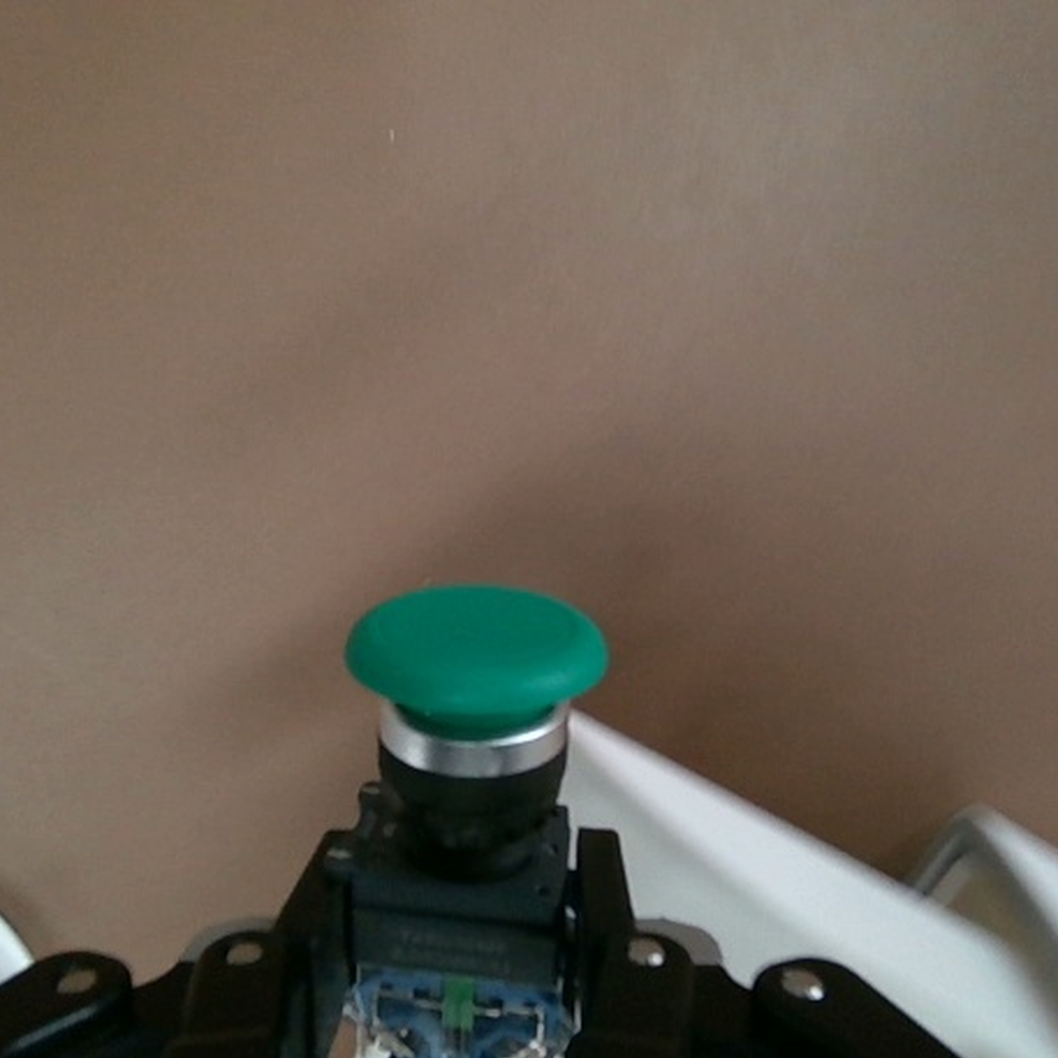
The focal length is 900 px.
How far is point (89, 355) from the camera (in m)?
0.355
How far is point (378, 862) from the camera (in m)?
0.134
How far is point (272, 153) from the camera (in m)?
0.329
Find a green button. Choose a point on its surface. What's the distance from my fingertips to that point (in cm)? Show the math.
Where the fingertips would meet: pixel (474, 885), depth ~ 16.4 cm
Green button: pixel (473, 660), depth ~ 12.5 cm
Ahead = object depth - fingertip depth = 12.5 - 16.4 = -3.9 cm
Right of the fingertips ~ 0.2 cm
Down from the fingertips ~ -4.6 cm
Straight-line distance = sqrt(ahead**2 + right**2 + down**2) = sqrt((-3.9)**2 + 0.2**2 + (-4.6)**2) = 6.0 cm
